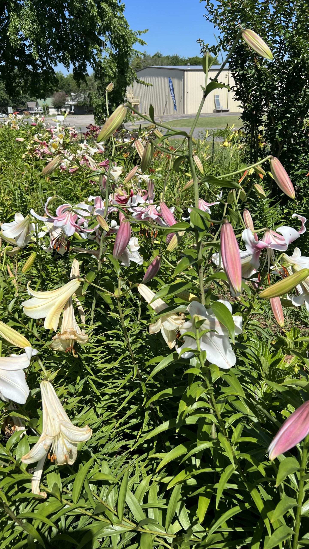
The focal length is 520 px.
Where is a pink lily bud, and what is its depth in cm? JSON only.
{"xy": [231, 258], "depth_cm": 77.0}
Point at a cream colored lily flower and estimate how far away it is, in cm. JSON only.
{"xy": [54, 436], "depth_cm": 77.7}
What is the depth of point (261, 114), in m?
0.984
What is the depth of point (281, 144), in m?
0.974
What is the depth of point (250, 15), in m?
0.950
